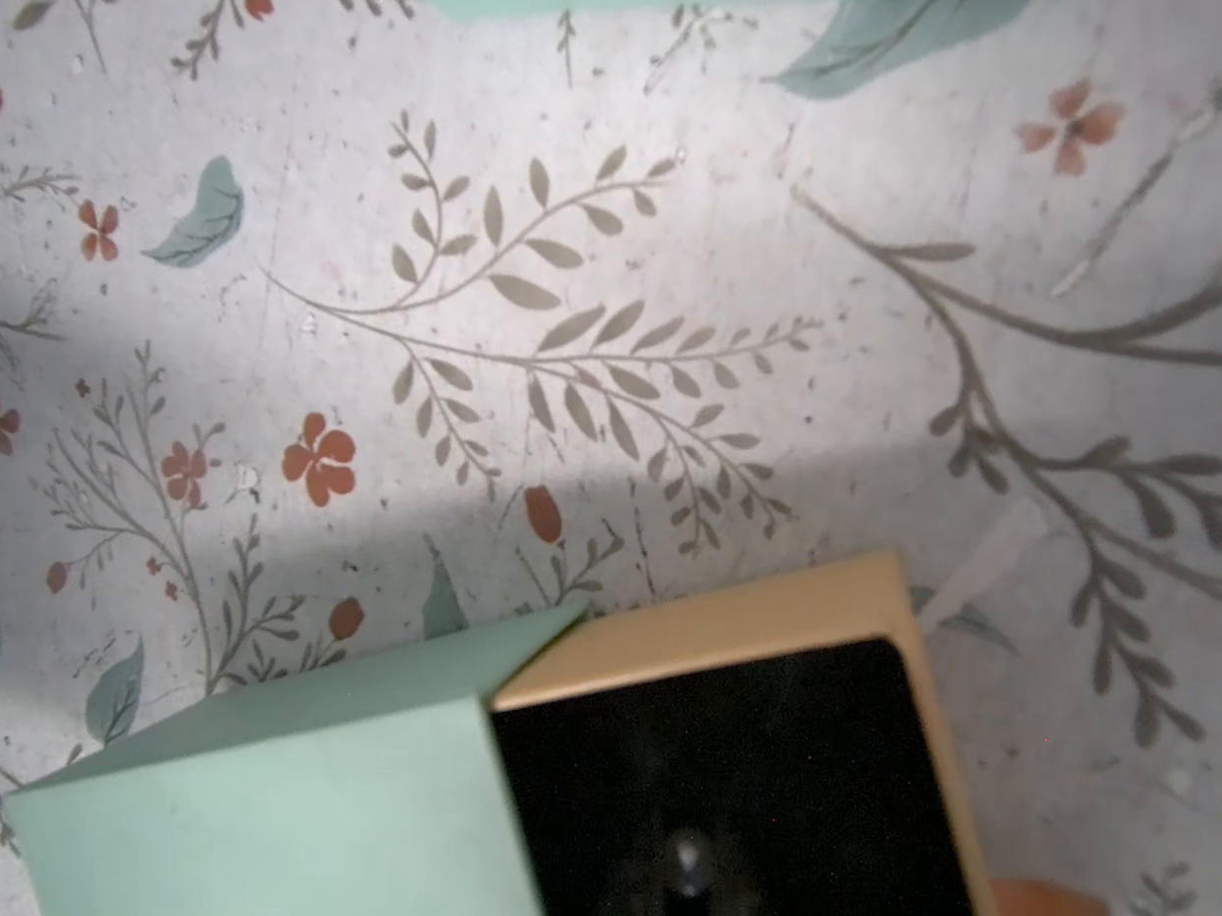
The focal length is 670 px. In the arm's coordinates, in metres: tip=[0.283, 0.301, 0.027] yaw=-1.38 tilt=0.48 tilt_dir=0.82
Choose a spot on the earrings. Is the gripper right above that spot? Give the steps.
Earrings: pixel (688, 862)
Spot straight below the gripper: (730, 795)
Error right in the image ≈ 0.001 m
Error up in the image ≈ 0.007 m (measured in the arm's xy plane; from this camera angle, the point appears below the landing spot)
Image right, in the arm's axes = (cos(yaw), sin(yaw)) = (cos(-1.38), sin(-1.38)) = (0.190, -0.982)
Image up, in the arm's axes = (-sin(yaw), cos(yaw)) = (0.982, 0.190)
Move = error right * image right + error up * image up = 0.001 * (0.190, -0.982) + 0.007 * (0.982, 0.190) = (0.007, 0.000) m
Goal = tip + move = (0.283, 0.301) + (0.007, 0.000) = (0.290, 0.301) m
Length of the move = sqrt(0.007^2 + 0.000^2) = 0.007 m
Lined up (within 0.02 m)? 0.007 < 0.02, so yes
